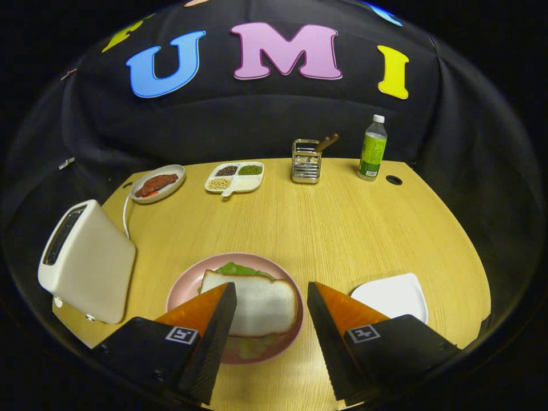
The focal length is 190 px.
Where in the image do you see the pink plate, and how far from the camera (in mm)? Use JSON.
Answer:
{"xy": [178, 294], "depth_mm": 226}

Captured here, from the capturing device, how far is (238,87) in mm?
485

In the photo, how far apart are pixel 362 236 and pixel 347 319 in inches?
11.34

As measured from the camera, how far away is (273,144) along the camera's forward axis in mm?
653

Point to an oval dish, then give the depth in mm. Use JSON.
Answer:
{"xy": [159, 184], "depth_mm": 516}

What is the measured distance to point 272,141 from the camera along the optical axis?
0.644 meters

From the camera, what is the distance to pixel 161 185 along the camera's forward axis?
52.4 cm

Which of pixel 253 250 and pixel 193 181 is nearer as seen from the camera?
pixel 253 250

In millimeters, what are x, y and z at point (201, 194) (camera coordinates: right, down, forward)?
(-194, -34, 476)

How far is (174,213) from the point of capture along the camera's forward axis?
0.419 m

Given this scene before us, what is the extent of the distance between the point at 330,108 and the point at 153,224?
26.78 inches

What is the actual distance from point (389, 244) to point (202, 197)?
456 millimetres

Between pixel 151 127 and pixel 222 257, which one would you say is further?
pixel 151 127

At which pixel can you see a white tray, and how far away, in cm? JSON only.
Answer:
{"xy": [395, 297], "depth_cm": 22.1}

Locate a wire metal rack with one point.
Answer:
(306, 162)

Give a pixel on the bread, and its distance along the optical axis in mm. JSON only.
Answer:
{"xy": [260, 305], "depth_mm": 208}

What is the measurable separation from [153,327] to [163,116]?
73.8 centimetres

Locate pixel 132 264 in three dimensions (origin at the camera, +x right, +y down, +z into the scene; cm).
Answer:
(-28.4, 13.1, 27.6)

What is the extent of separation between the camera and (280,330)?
0.601 feet

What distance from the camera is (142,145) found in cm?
60.4

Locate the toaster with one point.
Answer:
[87,260]

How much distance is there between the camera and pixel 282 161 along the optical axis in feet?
1.964

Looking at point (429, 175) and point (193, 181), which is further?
point (429, 175)
